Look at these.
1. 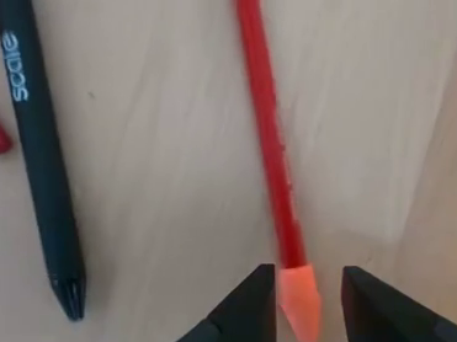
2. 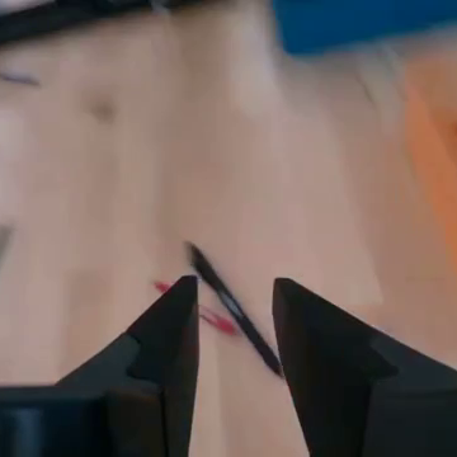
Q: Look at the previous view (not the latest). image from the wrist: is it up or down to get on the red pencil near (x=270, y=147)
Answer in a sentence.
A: Nudge it up.
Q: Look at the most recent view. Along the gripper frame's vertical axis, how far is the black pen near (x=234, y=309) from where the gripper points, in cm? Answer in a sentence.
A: I'd say 13.2 cm down.
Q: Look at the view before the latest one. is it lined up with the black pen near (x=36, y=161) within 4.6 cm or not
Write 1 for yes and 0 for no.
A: 0
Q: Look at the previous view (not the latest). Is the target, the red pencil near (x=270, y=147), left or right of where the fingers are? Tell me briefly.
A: Left for the red pencil near (x=270, y=147).
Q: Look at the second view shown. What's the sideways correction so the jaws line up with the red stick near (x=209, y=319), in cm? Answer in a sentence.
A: That's 0.5 cm to the left.
